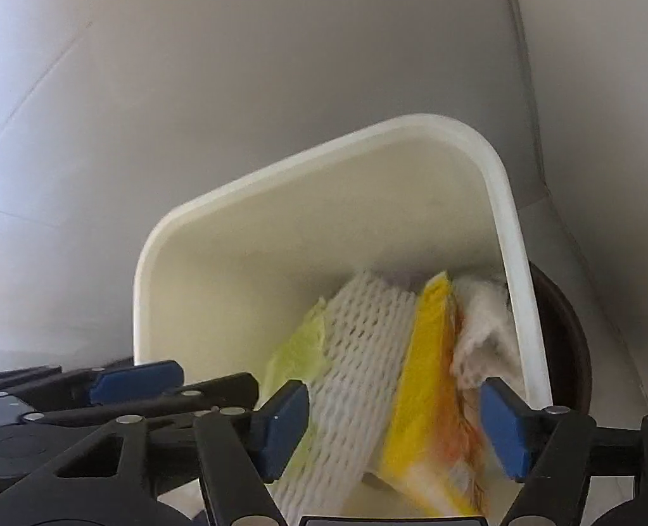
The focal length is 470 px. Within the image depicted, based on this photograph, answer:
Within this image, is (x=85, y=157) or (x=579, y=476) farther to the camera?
(x=85, y=157)

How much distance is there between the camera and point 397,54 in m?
0.255

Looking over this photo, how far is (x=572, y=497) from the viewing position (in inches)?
2.24

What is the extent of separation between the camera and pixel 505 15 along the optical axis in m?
0.241

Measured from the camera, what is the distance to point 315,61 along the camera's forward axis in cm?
24.1

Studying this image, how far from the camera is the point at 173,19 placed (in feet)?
0.613

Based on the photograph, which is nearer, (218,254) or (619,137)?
(619,137)

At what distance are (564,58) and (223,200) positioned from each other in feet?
0.637

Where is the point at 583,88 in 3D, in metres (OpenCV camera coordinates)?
(0.132, -0.094, 0.210)

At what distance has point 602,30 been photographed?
0.151 meters

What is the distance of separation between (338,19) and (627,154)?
16.0 cm

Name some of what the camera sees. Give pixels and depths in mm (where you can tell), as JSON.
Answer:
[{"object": "foam net", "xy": [362, 346]}, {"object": "bin", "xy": [330, 150], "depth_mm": 206}]

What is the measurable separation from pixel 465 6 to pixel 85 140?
0.220 m

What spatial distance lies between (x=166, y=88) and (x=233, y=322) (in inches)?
6.02

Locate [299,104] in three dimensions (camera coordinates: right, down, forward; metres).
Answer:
(-0.016, -0.093, 0.270)

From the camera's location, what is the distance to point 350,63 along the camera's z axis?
252mm

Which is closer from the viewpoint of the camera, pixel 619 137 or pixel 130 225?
pixel 619 137

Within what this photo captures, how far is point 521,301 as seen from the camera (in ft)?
0.499
